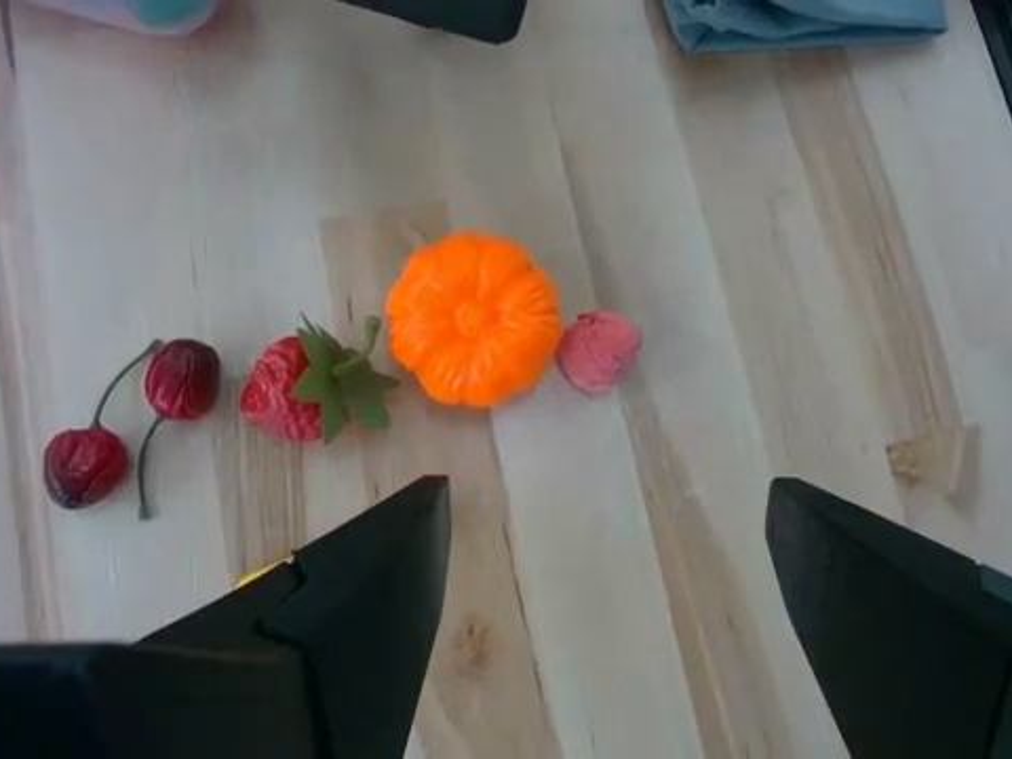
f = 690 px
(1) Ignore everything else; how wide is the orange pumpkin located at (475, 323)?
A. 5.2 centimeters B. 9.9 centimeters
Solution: A.
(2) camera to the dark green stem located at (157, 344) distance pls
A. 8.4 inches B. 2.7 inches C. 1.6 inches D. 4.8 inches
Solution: A.
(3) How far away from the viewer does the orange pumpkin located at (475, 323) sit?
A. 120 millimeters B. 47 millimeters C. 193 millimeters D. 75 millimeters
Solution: C.
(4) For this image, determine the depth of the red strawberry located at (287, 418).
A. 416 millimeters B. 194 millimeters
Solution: B.
